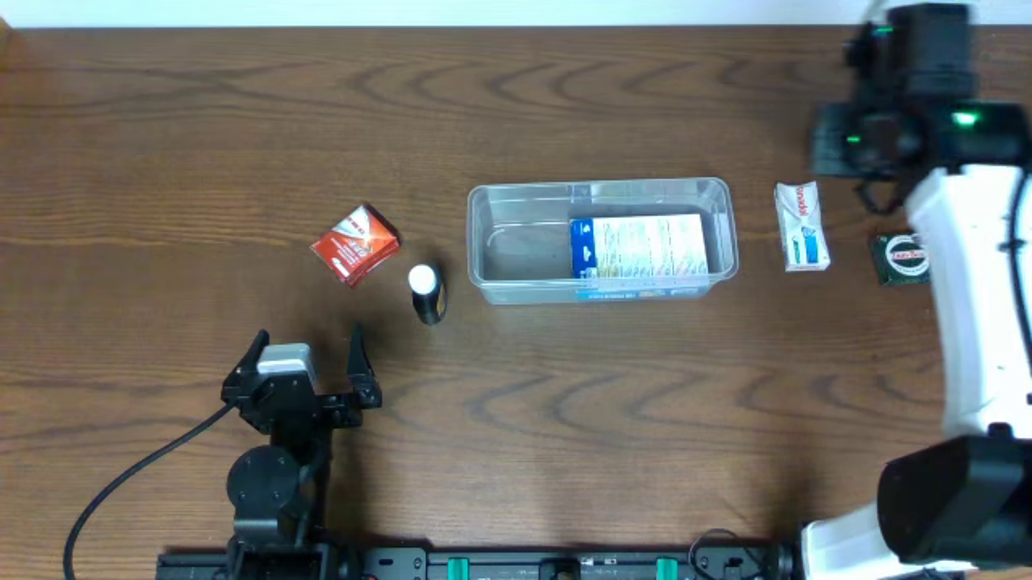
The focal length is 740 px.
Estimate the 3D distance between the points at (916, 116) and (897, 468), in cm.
23.9
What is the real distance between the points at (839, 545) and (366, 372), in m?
0.443
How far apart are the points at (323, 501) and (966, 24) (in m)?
0.645
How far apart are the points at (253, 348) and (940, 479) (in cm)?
59.3
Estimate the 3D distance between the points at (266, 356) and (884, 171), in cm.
60.1
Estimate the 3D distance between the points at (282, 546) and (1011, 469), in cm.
53.8
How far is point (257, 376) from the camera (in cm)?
75.2
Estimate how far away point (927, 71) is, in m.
0.537
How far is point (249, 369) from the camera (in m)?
0.712
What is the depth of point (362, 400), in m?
0.735
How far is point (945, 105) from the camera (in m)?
0.497
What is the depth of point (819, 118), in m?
0.668
